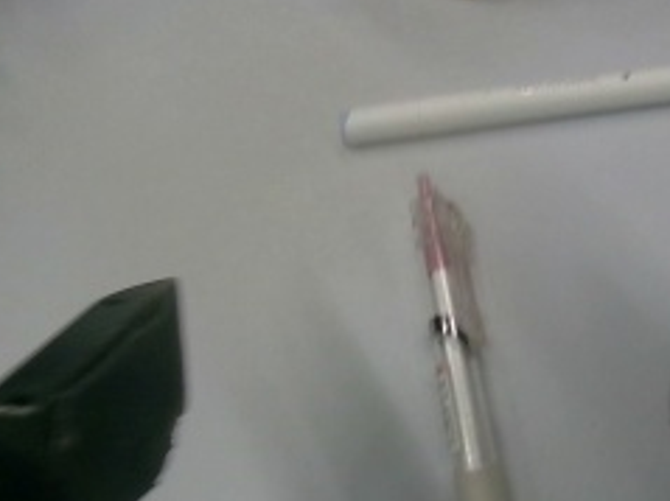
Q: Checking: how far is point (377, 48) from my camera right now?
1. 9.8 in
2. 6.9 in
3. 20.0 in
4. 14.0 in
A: 1
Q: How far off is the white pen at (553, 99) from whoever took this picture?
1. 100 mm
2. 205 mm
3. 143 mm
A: 2
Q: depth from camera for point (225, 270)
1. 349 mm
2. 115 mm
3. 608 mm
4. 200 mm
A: 4
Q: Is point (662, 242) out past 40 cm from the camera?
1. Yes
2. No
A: 2
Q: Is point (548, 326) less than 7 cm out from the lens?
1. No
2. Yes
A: 1
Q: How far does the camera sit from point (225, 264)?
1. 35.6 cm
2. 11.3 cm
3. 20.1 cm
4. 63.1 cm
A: 3
